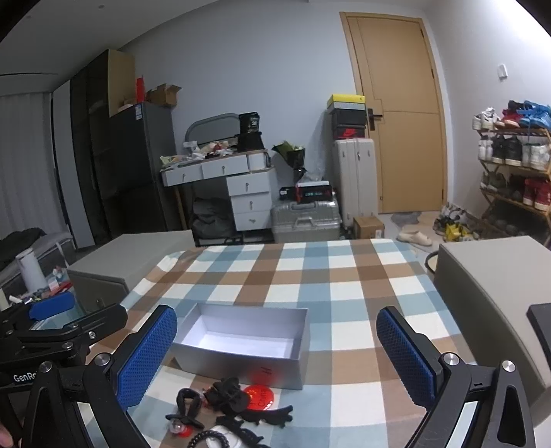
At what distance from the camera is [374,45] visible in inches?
65.80

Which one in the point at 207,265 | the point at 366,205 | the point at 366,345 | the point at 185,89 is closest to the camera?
the point at 366,345

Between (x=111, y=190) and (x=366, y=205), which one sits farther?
(x=111, y=190)

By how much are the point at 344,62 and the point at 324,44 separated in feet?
0.878

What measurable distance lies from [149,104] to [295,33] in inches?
60.15

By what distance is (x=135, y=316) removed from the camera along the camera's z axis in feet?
1.387

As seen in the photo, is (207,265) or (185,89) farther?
(185,89)

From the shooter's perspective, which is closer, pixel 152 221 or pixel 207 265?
pixel 207 265

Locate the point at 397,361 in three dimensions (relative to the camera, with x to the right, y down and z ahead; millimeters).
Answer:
(51, 57, 78)

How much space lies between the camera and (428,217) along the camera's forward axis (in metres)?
1.929

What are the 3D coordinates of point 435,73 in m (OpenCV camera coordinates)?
(1.585, -1.543, 1.623)

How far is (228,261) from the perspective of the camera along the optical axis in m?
0.644

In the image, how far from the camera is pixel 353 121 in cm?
163.5

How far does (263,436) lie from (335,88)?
2.335m

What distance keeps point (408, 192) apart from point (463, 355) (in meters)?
2.210

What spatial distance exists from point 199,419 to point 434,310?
40.0 cm

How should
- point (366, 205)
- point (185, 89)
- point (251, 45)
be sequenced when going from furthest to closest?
point (185, 89) > point (251, 45) > point (366, 205)

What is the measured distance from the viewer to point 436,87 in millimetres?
1677

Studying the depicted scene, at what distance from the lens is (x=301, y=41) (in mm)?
1778

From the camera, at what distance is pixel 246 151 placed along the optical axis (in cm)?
179.8

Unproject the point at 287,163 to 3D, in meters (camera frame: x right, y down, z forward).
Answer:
(0.104, -0.526, 2.042)

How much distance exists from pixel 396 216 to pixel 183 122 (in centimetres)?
232.9

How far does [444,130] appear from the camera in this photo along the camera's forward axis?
1800mm
